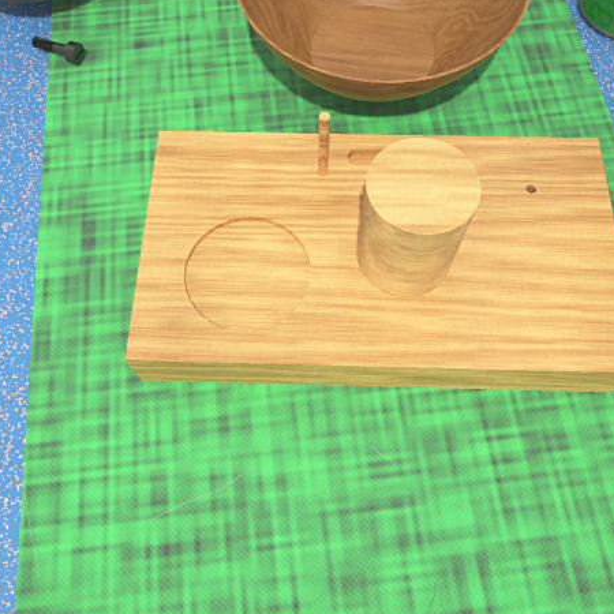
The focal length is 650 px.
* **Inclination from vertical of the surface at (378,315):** 90°
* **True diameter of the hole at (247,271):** 52 mm
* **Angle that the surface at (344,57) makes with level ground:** 0°
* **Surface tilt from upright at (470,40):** 38°
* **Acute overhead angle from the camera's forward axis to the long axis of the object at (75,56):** 69°
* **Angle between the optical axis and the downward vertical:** 23°
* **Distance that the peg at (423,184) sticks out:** 51 mm
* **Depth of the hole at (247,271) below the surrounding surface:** 3 mm
